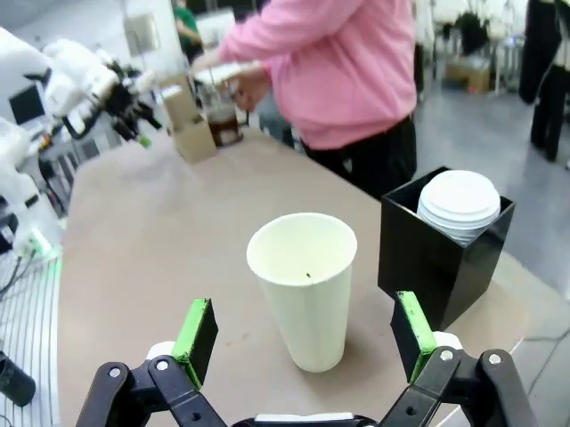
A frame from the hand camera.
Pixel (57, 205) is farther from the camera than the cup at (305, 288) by 1.951 meters.
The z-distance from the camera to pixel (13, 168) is 0.696 meters.
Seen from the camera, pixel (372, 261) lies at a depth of 0.456 meters.
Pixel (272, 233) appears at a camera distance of 0.288 meters.
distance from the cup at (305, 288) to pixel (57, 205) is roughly 2.710 meters
